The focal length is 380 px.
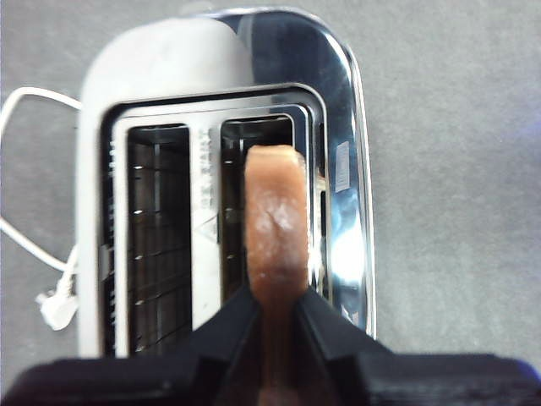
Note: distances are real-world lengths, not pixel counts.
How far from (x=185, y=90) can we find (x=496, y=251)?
27.9cm

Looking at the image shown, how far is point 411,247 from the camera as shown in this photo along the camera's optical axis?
33.8 centimetres

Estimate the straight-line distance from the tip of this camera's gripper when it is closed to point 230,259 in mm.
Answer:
69

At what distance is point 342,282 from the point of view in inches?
6.69

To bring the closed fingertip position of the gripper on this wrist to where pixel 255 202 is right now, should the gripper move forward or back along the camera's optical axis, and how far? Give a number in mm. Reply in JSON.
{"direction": "back", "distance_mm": 30}

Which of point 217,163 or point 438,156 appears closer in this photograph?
point 217,163

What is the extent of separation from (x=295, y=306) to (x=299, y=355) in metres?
0.012

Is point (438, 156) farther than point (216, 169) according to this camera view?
Yes

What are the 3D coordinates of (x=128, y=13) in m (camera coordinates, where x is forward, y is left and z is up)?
(0.410, 0.157, 0.202)

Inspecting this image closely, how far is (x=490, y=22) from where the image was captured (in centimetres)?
32.1

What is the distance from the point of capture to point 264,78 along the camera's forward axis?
0.184m

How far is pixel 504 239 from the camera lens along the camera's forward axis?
32.0 centimetres

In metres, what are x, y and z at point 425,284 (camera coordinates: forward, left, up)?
(0.336, -0.130, -0.071)

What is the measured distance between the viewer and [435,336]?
13.16 inches

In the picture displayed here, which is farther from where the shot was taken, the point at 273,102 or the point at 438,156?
the point at 438,156

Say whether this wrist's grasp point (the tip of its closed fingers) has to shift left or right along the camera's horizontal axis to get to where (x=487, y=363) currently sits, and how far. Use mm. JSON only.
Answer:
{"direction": "right", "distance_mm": 30}

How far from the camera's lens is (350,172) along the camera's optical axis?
0.555 ft

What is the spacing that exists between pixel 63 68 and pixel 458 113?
41.3 cm

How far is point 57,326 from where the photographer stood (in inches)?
16.59

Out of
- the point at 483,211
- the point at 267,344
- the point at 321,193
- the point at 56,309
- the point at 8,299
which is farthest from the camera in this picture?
the point at 8,299

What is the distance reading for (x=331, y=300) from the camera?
0.104 meters

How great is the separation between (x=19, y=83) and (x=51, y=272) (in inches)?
8.80

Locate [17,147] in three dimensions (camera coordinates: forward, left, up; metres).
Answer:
(0.449, 0.302, 0.065)

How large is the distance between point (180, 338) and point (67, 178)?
410mm

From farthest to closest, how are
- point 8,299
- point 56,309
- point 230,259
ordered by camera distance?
1. point 8,299
2. point 56,309
3. point 230,259

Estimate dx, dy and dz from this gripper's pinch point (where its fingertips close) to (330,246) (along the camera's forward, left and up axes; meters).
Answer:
(0.037, -0.024, 0.008)

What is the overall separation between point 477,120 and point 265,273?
29.3 cm
